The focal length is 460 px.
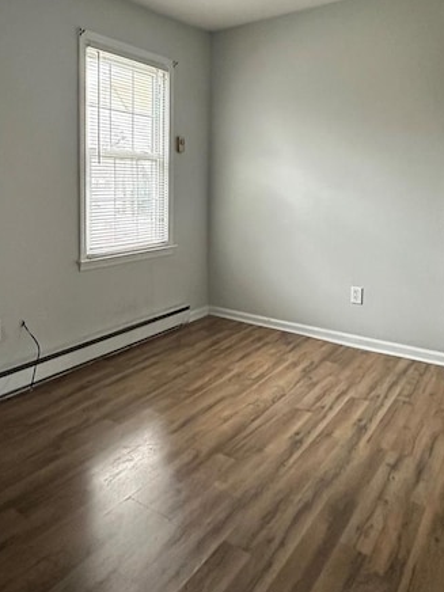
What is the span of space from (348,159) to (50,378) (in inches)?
103

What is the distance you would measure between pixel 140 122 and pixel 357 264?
197cm

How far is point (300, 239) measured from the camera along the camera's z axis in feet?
12.6

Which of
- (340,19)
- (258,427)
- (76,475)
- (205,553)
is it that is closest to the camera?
(205,553)

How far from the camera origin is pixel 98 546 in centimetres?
169

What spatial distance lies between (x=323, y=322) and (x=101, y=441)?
7.09ft

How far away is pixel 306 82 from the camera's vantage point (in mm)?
3497

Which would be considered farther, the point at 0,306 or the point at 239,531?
the point at 0,306

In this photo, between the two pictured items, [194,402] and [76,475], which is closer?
[76,475]

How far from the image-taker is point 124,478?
205 centimetres

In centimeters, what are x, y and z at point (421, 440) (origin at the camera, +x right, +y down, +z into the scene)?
(94, 66, 251)

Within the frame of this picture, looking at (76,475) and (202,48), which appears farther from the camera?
(202,48)

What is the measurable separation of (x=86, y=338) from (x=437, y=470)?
6.98 ft

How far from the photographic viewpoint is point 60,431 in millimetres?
2359

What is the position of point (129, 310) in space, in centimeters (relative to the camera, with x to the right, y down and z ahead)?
(-73, 8, 354)

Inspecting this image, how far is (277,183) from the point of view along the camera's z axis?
3838 millimetres

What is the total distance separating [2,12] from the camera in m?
2.23

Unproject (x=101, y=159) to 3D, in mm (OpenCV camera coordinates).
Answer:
(-856, -974, 3036)

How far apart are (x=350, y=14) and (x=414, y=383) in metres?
2.59

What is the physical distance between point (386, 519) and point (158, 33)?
10.9 feet

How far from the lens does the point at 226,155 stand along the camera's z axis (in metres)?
4.02

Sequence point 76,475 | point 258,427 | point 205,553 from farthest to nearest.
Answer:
point 258,427
point 76,475
point 205,553

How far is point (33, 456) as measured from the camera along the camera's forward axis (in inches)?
84.5
